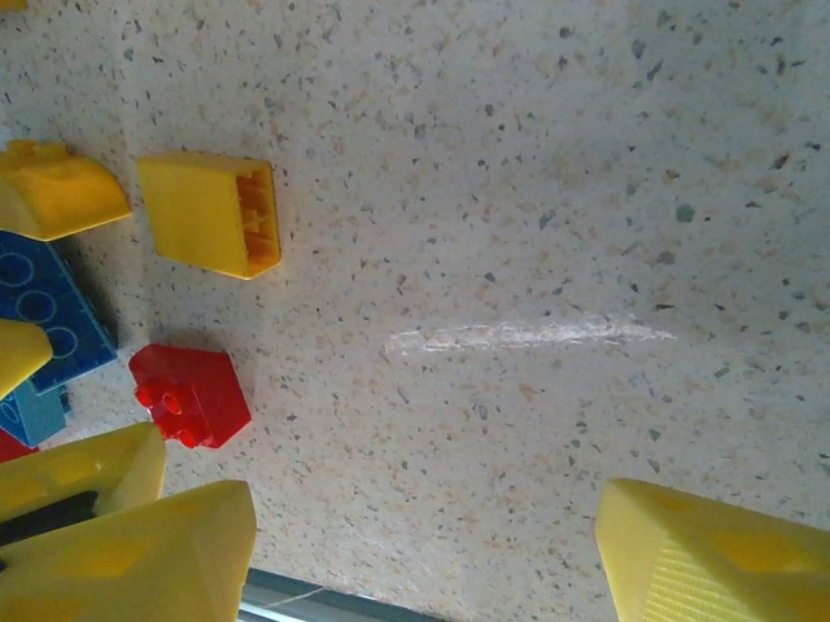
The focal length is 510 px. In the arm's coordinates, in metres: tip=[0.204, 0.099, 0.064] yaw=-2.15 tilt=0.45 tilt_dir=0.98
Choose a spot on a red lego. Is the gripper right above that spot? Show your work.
Red lego: at (188, 388)
Spot straight below the gripper: (512, 360)
Error right in the image ≈ -0.112 m
Error up in the image ≈ -0.030 m
Image right, in the arm's axes = (cos(yaw), sin(yaw)) = (cos(-2.15), sin(-2.15)) = (-0.547, -0.837)
Image up, in the arm's axes = (-sin(yaw), cos(yaw)) = (0.837, -0.547)
Move = error right * image right + error up * image up = -0.112 * (-0.547, -0.837) + (-0.030) * (0.837, -0.547) = (0.036, 0.110) m
New position = tip + move = (0.204, 0.099) + (0.036, 0.110) = (0.240, 0.209) m
Length of the move = sqrt(0.036^2 + 0.110^2) = 0.116 m
Lined up (within 0.02 m)? 0.116 >= 0.02, so no
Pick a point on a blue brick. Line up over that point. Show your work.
Blue brick: at (39, 292)
Spot straight below the gripper: (512, 360)
Error right in the image ≈ -0.184 m
Error up in the image ≈ -0.005 m (measured parallel to the ground, though from here the point appears above the landing spot)
Image right, in the arm's axes = (cos(yaw), sin(yaw)) = (cos(-2.15), sin(-2.15)) = (-0.547, -0.837)
Image up, in the arm's axes = (-sin(yaw), cos(yaw)) = (0.837, -0.547)
Move = error right * image right + error up * image up = -0.184 * (-0.547, -0.837) + (-0.005) * (0.837, -0.547) = (0.096, 0.157) m
New position = tip + move = (0.204, 0.099) + (0.096, 0.157) = (0.300, 0.256) m
Length of the move = sqrt(0.096^2 + 0.157^2) = 0.184 m
Already lined up (within 0.02 m)? 0.184 >= 0.02, so no
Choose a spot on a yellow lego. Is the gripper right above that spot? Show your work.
Yellow lego: at (212, 206)
Spot straight below the gripper: (512, 360)
Error right in the image ≈ -0.084 m
Error up in the image ≈ 0.038 m
Image right, in the arm's axes = (cos(yaw), sin(yaw)) = (cos(-2.15), sin(-2.15)) = (-0.547, -0.837)
Image up, in the arm's axes = (-sin(yaw), cos(yaw)) = (0.837, -0.547)
Move = error right * image right + error up * image up = -0.084 * (-0.547, -0.837) + 0.038 * (0.837, -0.547) = (0.078, 0.050) m
New position = tip + move = (0.204, 0.099) + (0.078, 0.050) = (0.282, 0.149) m
Length of the move = sqrt(0.078^2 + 0.050^2) = 0.093 m
Lined up (within 0.02 m)? 0.093 >= 0.02, so no
